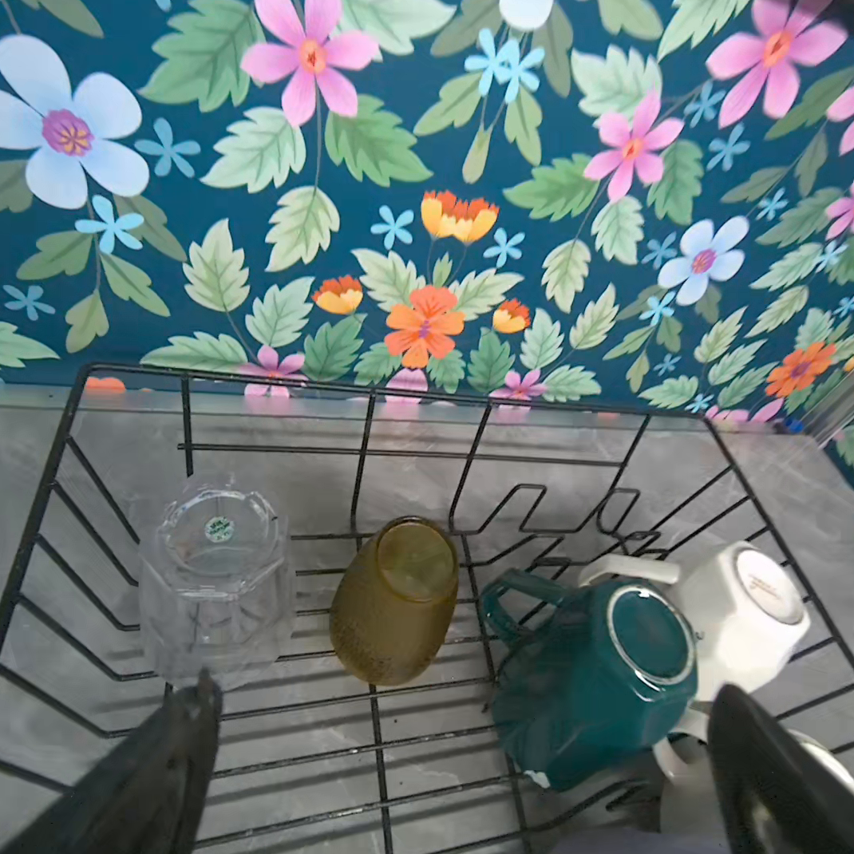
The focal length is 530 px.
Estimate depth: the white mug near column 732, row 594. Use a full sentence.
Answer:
The white mug near column 732, row 594 is at a depth of 300 mm.
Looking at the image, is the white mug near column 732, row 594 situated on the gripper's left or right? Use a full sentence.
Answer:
The white mug near column 732, row 594 lies to the gripper's right.
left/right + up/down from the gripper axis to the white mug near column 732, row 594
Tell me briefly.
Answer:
Move 153 mm right and 132 mm down.
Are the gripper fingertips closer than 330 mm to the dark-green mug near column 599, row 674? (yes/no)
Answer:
Yes.
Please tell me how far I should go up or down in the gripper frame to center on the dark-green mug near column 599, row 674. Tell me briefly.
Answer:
Move the gripper 128 mm down.
